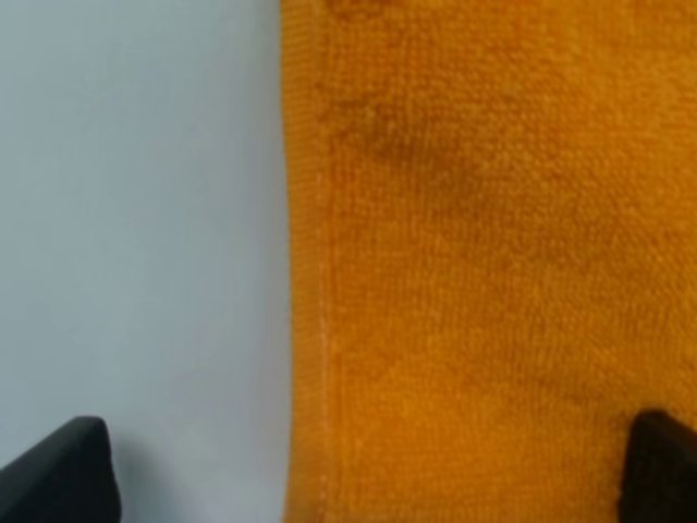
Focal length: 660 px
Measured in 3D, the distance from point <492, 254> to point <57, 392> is 3 in.
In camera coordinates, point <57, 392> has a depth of 5 in.
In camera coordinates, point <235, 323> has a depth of 5 in.
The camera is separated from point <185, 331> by 5 in.
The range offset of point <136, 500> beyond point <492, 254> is 1 in.
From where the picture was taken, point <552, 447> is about 5 in away.
